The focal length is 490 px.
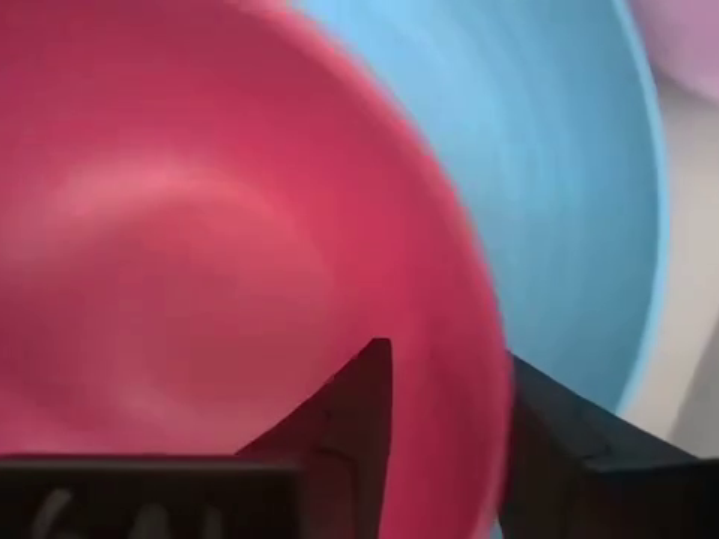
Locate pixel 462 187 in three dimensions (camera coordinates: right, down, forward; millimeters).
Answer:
(33, -26, 153)

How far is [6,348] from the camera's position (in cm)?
13.7

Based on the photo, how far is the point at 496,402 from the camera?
0.08 meters

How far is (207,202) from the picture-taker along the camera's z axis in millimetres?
132

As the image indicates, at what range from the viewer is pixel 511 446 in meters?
0.08

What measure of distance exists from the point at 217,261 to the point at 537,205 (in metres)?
0.09

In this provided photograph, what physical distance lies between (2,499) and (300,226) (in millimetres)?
95

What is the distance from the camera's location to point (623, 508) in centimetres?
4.7

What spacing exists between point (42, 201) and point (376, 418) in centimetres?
11.0

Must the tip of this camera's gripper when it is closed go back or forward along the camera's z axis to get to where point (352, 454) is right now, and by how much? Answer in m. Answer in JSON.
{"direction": "back", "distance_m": 0.049}

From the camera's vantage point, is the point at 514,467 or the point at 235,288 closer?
the point at 514,467

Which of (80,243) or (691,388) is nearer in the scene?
(80,243)

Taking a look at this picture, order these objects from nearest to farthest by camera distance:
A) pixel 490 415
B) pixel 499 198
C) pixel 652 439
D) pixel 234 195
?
pixel 652 439, pixel 490 415, pixel 234 195, pixel 499 198

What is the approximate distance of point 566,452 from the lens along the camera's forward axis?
0.06 m

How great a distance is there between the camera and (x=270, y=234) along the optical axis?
0.13 m

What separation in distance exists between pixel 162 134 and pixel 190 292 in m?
0.04

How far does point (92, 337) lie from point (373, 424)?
10.5 cm

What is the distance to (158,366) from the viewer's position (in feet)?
0.47

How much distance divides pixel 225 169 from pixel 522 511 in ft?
0.34

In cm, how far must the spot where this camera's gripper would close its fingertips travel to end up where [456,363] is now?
1.7

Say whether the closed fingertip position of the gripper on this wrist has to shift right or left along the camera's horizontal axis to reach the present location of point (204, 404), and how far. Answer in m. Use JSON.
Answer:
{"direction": "left", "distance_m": 0.061}

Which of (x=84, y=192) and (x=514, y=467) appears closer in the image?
(x=514, y=467)

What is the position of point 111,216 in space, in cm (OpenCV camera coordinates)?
(-6.6, -1.4, 13.4)

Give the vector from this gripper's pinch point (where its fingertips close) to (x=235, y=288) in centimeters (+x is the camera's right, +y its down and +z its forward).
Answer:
(-5.0, -1.4, 2.8)

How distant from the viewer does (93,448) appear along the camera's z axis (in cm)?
14.1

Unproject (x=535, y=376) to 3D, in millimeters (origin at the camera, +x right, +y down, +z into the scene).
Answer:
(31, 19, 83)

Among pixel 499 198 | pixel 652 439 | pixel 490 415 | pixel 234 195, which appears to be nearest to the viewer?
pixel 652 439
